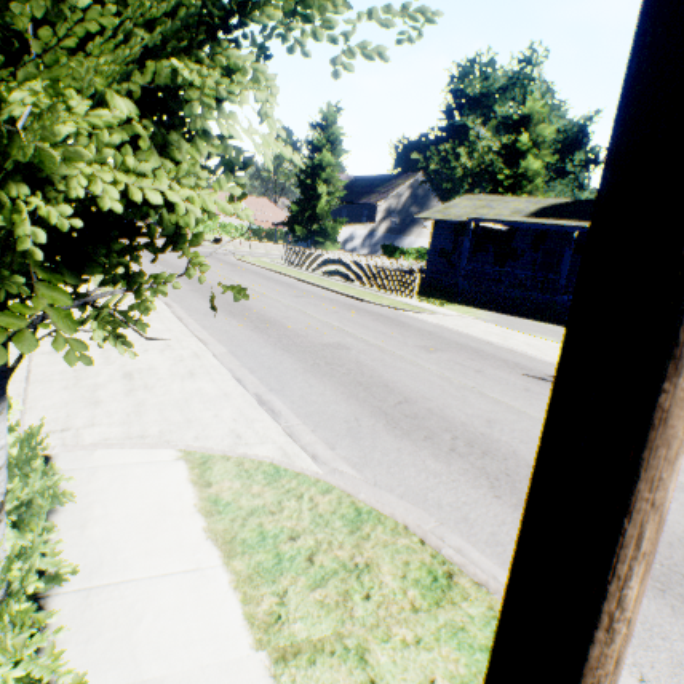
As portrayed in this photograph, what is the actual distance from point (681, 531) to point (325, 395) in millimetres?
4747

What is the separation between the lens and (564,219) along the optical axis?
2774 cm

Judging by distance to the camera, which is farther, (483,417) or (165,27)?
(483,417)

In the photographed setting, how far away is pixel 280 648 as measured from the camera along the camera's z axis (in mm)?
3232

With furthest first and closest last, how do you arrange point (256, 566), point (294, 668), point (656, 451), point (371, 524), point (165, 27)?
point (371, 524), point (256, 566), point (294, 668), point (165, 27), point (656, 451)

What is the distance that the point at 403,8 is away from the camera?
6.25ft

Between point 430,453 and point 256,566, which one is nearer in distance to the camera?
point 256,566

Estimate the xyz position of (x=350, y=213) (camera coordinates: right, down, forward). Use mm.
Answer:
(872, -16920, 67092)

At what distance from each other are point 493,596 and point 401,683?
4.12ft

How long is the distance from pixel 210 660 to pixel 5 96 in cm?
310

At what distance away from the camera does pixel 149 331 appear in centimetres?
1067

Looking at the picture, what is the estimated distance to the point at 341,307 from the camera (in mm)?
19044

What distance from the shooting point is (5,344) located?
7.86 ft

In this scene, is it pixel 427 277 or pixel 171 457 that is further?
pixel 427 277

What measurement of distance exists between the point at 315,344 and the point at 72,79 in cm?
1096

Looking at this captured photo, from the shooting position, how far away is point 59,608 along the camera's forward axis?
3.13m

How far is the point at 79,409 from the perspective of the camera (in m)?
6.24

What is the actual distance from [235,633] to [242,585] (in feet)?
1.44

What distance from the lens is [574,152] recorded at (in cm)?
7632

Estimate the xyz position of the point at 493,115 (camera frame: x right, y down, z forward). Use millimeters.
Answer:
(19114, -29299, 67936)

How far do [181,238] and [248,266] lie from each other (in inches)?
1203

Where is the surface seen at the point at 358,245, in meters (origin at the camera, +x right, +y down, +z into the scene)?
(1.75, -11.72, 62.03)

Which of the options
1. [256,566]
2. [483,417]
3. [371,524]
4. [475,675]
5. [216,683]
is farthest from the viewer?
[483,417]
